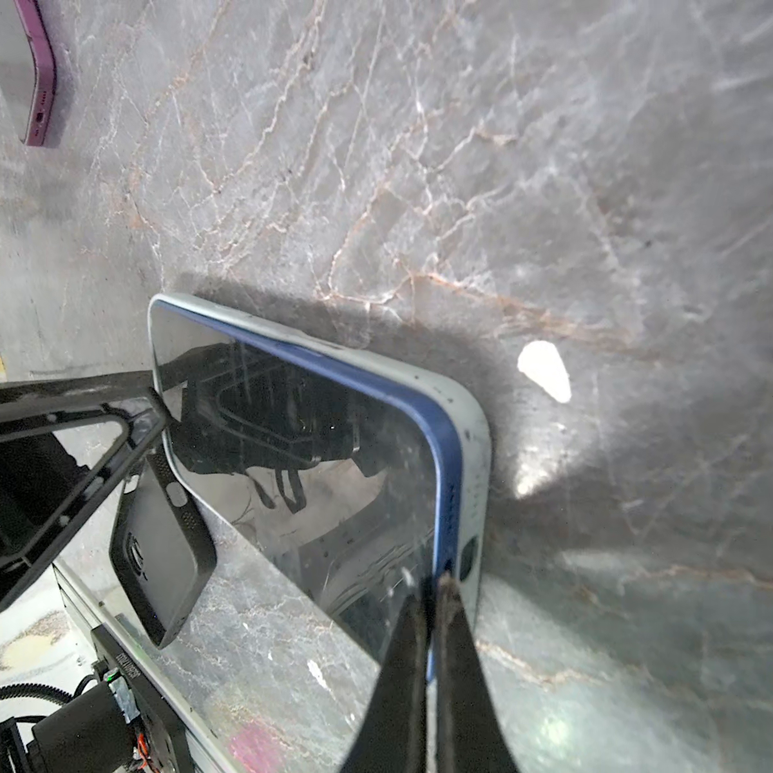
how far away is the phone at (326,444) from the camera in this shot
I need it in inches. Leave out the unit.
4.3

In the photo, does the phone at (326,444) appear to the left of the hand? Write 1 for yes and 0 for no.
1

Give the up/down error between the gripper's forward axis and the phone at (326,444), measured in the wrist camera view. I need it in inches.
0.9 up

